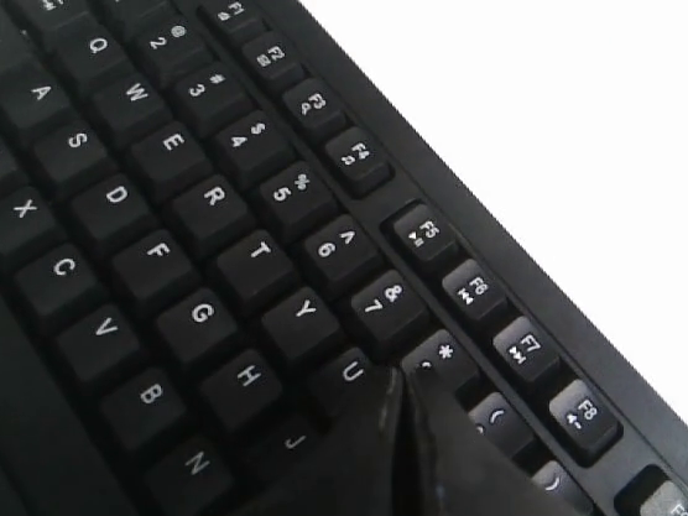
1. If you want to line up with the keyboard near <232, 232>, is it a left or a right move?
Left.
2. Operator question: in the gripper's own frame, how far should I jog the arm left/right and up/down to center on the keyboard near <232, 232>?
4.1cm to the left; 3.0cm up.
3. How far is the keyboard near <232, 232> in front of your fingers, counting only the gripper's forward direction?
4.5cm.
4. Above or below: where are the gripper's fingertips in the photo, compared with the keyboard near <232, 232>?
Below.
